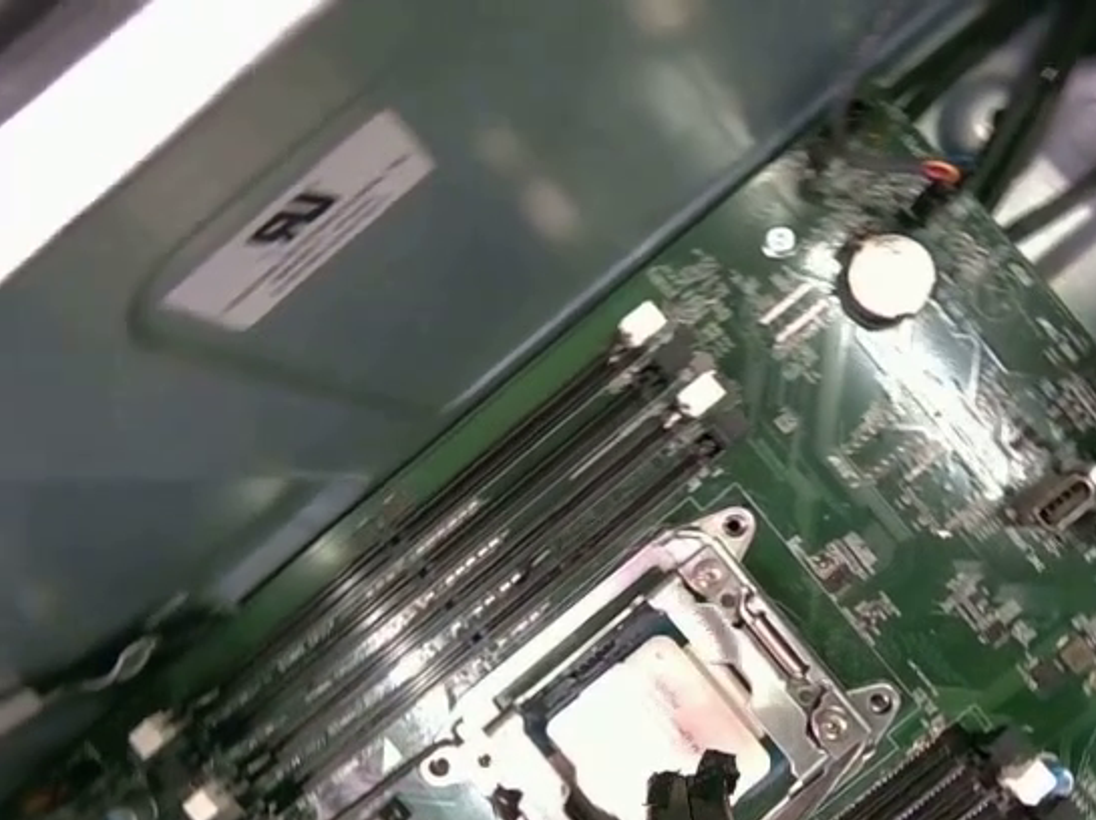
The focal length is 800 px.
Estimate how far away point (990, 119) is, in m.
0.205
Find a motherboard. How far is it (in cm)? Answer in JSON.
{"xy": [827, 513], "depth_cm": 19.6}
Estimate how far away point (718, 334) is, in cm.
19.6
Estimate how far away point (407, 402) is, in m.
0.165
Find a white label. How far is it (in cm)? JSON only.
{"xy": [381, 161], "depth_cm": 8.5}
